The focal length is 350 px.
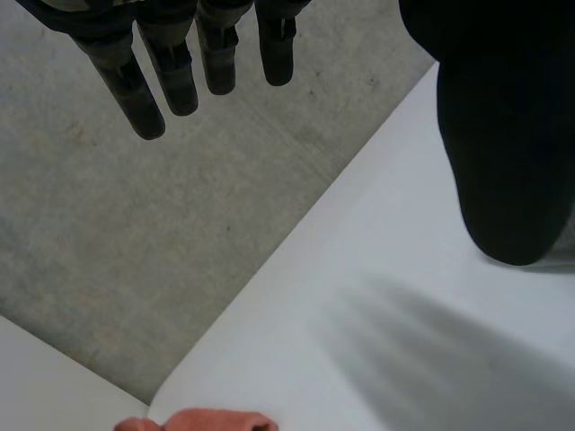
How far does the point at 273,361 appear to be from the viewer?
0.406 meters

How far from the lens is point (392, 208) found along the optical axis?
17.24 inches

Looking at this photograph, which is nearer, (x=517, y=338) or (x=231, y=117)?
(x=517, y=338)

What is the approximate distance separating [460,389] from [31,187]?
2.216 feet

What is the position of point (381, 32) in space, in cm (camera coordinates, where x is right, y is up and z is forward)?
(19.1, 38.2, 71.9)

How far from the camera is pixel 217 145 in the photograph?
2.167 feet

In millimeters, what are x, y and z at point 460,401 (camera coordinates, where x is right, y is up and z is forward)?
(103, -110, 210)

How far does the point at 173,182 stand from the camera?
64.8cm

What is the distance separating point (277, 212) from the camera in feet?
2.308

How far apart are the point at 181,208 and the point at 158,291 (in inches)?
6.39

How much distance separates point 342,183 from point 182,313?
1.296ft

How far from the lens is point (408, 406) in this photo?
0.235m

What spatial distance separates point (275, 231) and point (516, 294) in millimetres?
506

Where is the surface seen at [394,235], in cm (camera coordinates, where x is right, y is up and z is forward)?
(11.8, -1.9, 39.2)

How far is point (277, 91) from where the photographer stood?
677 millimetres

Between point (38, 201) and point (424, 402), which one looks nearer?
point (424, 402)

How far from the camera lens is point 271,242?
0.707 meters

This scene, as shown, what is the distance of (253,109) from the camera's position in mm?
671

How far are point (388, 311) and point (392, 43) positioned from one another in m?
0.621

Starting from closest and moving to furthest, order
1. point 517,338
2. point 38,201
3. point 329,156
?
point 517,338, point 38,201, point 329,156

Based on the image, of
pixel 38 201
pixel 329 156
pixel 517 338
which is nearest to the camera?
pixel 517 338

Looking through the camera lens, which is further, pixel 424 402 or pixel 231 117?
pixel 231 117

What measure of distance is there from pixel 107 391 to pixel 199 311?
20.6cm
